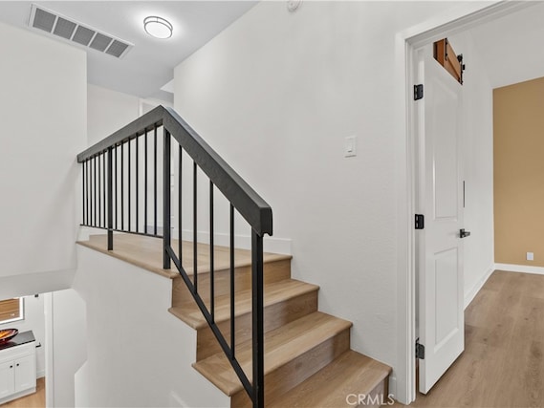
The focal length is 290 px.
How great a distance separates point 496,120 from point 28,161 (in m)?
6.59

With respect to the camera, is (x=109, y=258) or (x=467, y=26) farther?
(x=109, y=258)

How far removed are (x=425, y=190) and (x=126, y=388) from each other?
7.14ft

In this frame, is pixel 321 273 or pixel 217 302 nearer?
pixel 217 302

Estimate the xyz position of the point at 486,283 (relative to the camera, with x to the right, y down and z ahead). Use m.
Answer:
(3.03, 1.12, 4.13)

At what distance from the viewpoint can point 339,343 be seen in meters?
1.79

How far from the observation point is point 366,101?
6.06 ft

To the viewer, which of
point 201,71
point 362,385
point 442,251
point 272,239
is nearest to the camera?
point 362,385

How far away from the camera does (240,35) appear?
2.81m

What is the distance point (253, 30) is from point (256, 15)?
0.12 meters

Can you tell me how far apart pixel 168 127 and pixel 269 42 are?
60.9 inches

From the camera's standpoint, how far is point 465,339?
7.83ft

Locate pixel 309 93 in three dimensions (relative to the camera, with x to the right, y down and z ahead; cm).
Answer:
(28, -83, 219)

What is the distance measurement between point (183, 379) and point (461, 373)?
1.75 m

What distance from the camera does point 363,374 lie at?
161 cm

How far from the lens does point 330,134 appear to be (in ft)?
6.70

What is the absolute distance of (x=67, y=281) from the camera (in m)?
2.85

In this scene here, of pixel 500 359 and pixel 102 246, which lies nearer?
pixel 500 359

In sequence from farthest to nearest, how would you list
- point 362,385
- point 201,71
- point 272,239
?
point 201,71, point 272,239, point 362,385

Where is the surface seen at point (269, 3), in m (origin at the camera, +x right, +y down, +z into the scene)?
(-0.02, -1.74, 2.53)

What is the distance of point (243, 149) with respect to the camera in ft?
9.04

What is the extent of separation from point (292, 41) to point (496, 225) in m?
4.86

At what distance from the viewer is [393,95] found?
5.62 ft
